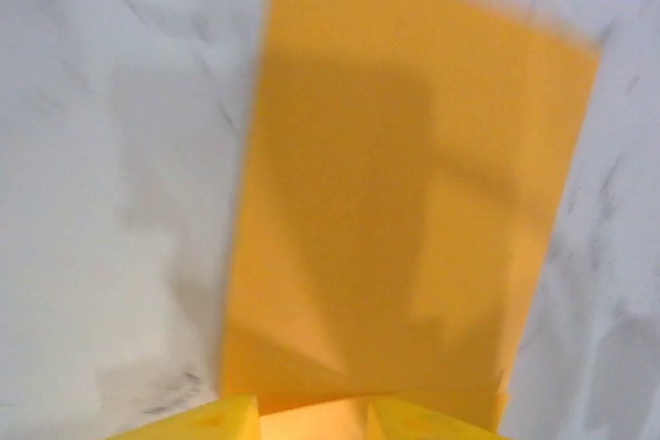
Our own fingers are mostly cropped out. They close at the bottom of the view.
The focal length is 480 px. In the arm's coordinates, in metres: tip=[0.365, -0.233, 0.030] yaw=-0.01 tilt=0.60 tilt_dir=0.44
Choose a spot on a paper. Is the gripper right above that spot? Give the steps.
Paper: pixel (409, 214)
Where the gripper would land: (269, 380)
Gap right in the picture ≈ 0.040 m
Gap up in the picture ≈ 0.036 m
Picture right, in the arm's axes = (cos(yaw), sin(yaw)) = (cos(-0.01), sin(-0.01)) = (1.000, -0.010)
Picture up, in the arm's axes = (-sin(yaw), cos(yaw)) = (0.010, 1.000)
Move = gap right × picture right + gap up × picture up = 0.040 × (1.000, -0.010) + 0.036 × (0.010, 1.000) = (0.040, 0.036) m
New position = tip + move = (0.365, -0.233) + (0.040, 0.036) = (0.405, -0.197) m
Distance to move = √(0.040² + 0.036²) = 0.054 m
Lined up (within 0.02 m)? 0.054 ≥ 0.02, so no
